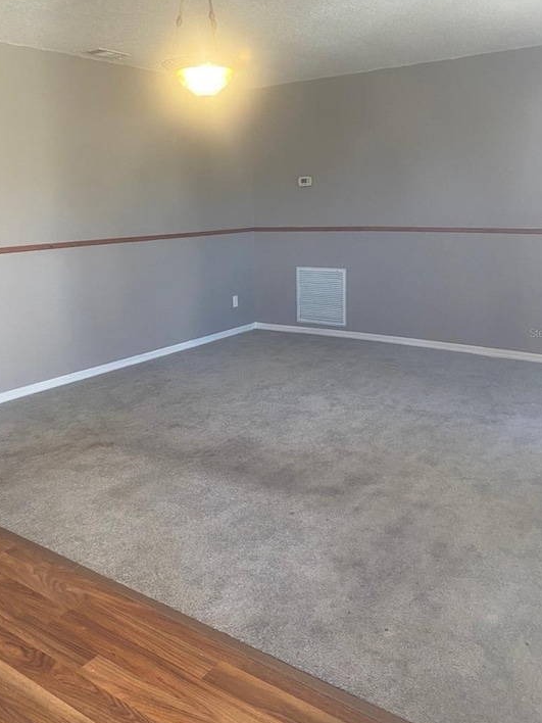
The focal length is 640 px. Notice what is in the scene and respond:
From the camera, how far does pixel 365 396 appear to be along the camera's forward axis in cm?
414

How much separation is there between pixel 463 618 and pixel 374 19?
10.5ft

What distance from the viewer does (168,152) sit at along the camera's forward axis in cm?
512

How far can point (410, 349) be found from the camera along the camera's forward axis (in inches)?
210

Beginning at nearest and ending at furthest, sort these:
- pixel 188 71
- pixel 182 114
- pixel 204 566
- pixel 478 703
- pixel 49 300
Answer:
pixel 478 703 < pixel 204 566 < pixel 188 71 < pixel 49 300 < pixel 182 114

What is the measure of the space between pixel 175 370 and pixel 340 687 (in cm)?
333

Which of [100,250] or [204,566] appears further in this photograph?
[100,250]

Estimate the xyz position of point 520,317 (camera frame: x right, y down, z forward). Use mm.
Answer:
(1882, -339, 4908)

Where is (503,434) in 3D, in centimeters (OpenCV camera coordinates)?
(124, 39, 348)

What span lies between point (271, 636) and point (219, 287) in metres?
4.15

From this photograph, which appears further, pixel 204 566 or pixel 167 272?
pixel 167 272

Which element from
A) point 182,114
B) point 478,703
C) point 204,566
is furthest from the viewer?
point 182,114

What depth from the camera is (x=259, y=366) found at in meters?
4.94

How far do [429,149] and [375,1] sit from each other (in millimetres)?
1890

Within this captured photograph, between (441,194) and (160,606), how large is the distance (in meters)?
4.03

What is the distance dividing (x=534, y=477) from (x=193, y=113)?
3.95 metres

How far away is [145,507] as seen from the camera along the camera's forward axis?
9.07 ft

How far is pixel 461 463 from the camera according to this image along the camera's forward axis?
3.14m

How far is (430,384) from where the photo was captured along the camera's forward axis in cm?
437

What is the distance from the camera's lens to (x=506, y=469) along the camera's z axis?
3064 millimetres

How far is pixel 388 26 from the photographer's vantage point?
381 centimetres

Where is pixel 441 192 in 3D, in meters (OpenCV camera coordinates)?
(1.35, -1.34, 5.07)
